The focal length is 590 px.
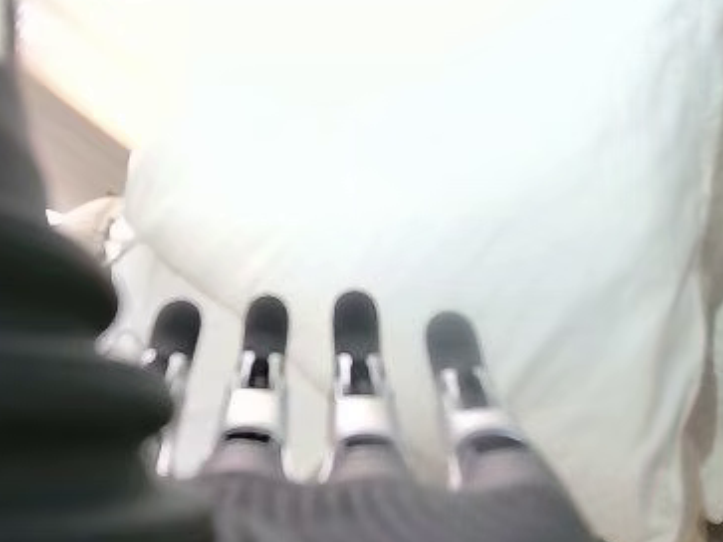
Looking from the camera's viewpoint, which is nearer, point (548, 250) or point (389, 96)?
point (548, 250)

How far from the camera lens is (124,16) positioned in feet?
8.366

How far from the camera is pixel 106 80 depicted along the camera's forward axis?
2.652 meters

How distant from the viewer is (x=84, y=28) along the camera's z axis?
2534 mm

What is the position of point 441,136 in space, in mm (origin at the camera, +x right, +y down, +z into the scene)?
(65, -113, 530)

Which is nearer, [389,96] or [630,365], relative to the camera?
[630,365]

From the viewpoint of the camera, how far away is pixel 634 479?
15.60 inches

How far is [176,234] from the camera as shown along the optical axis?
846mm

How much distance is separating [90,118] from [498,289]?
2.791m

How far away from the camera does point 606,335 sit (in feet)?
1.331

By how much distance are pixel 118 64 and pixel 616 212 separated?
2705 millimetres

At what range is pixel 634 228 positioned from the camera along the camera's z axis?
41.6 centimetres

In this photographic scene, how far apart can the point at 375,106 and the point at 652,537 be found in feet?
1.428

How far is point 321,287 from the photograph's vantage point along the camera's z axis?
548mm

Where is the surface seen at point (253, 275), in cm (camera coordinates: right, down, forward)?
(-11.6, 0.4, 63.5)

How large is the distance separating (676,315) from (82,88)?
9.207 ft

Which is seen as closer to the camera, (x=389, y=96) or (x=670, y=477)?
(x=670, y=477)

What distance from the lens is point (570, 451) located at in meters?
0.402

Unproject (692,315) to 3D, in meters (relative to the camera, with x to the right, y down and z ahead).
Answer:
(0.209, 0.030, 0.421)

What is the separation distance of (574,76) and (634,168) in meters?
0.087

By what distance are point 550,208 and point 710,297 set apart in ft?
0.385
